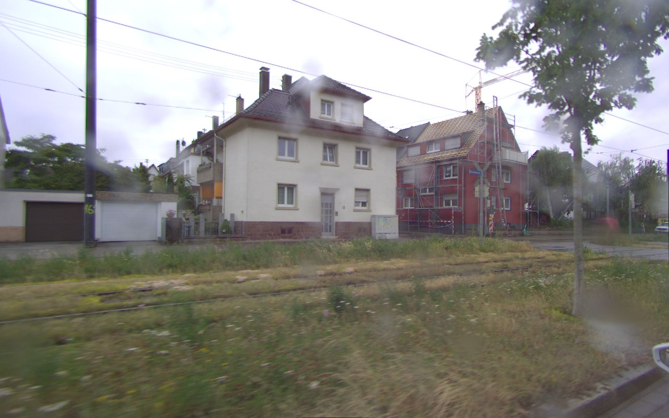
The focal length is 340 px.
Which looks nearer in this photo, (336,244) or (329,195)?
(336,244)

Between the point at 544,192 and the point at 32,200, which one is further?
the point at 544,192

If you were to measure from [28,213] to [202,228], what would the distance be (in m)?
8.45

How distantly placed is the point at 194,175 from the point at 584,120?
92.6ft

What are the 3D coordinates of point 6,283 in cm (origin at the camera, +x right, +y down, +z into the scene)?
(-675, 141, 700)

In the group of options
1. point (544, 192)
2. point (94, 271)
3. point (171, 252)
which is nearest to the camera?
point (94, 271)

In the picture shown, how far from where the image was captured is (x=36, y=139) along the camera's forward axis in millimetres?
25993

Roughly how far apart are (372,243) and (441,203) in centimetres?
2229

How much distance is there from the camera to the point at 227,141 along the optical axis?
2220 centimetres

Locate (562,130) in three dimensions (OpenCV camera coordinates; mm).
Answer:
(3214, -1113, 4896)

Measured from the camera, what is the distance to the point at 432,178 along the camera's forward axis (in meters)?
33.9

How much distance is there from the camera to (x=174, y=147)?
185ft

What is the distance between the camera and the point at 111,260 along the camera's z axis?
885 centimetres

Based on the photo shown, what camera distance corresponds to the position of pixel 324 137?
72.5 feet

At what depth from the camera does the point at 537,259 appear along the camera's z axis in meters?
12.7

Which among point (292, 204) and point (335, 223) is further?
point (335, 223)

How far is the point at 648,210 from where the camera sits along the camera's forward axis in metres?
48.0

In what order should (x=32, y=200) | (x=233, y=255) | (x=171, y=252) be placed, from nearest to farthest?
(x=171, y=252) → (x=233, y=255) → (x=32, y=200)

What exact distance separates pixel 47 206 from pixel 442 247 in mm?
20213

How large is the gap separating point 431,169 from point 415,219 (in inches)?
208

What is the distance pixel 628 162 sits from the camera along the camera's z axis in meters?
42.9

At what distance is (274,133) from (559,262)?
1550 centimetres

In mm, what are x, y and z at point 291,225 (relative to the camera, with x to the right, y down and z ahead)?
(-2747, 845, 20899)
